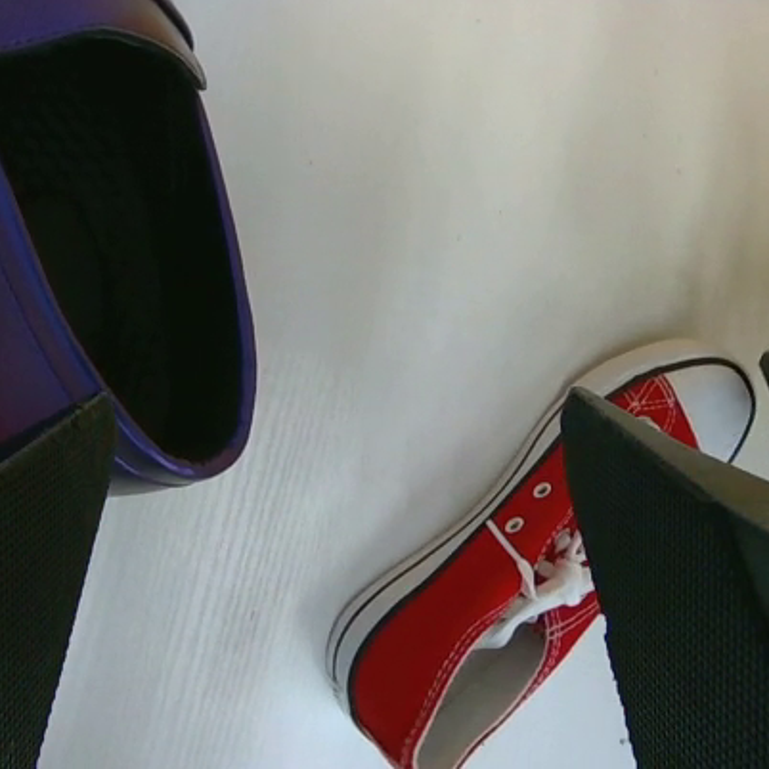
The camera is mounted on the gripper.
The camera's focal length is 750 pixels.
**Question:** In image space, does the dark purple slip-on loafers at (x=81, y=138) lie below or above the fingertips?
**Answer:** above

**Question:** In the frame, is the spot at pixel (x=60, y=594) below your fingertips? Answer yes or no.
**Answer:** yes

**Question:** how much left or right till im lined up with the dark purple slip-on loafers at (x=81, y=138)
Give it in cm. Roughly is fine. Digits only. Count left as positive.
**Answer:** 8

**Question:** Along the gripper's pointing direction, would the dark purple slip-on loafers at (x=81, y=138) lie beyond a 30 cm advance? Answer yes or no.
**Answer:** no

